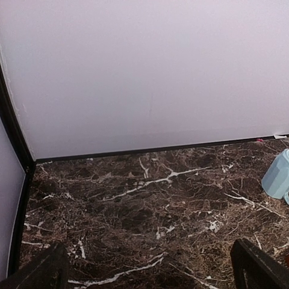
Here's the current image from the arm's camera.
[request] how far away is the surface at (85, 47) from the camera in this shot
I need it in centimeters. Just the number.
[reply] 38.3
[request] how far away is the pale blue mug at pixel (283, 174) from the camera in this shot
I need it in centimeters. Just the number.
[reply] 39.6
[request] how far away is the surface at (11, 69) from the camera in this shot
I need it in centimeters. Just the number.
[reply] 37.4
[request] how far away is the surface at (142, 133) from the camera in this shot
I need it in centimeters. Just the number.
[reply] 55.1
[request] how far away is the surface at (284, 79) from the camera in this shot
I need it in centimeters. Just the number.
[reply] 51.5
